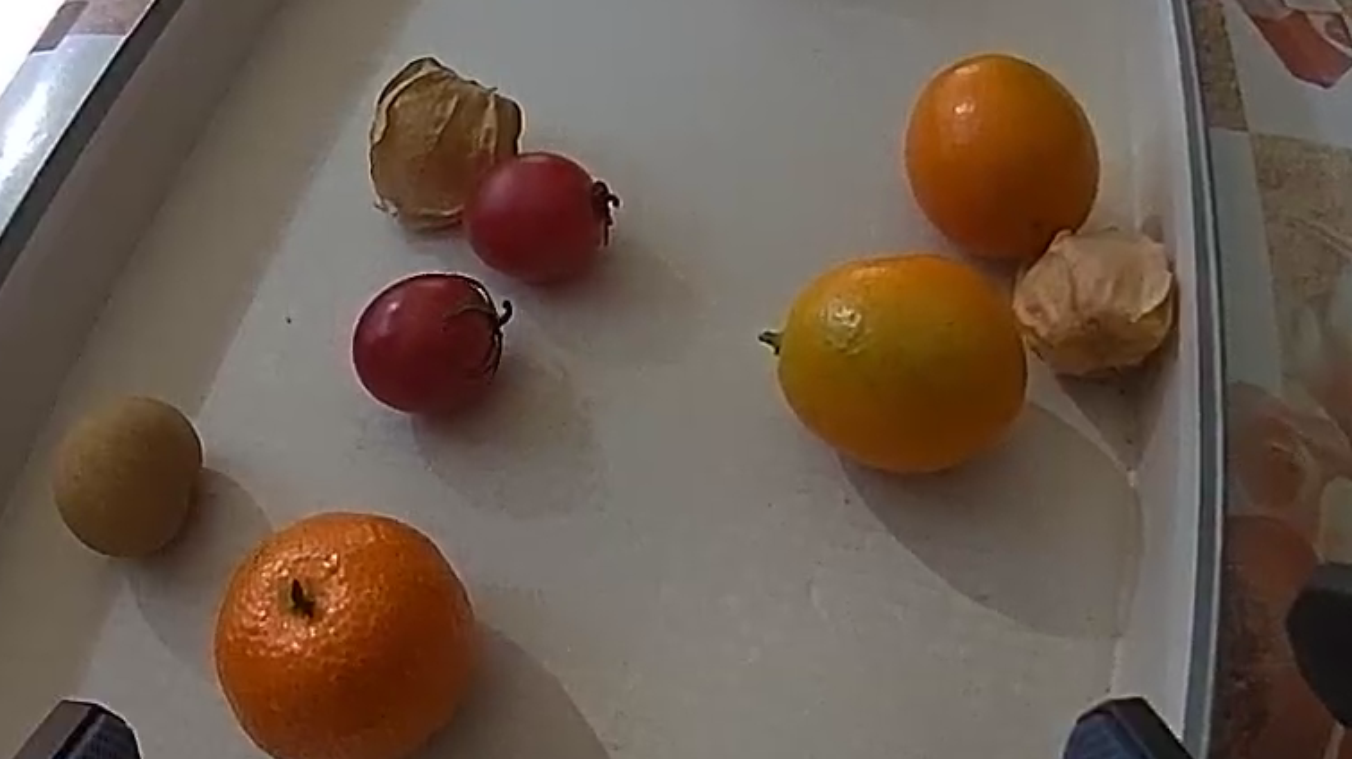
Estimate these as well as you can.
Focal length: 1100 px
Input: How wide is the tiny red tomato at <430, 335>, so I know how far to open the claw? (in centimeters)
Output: 2.4 cm.
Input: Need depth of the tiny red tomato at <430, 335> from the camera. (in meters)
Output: 0.173 m.
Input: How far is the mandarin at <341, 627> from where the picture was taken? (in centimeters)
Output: 13.8 cm.
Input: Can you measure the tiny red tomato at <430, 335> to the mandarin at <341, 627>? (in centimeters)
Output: 5.3 cm.
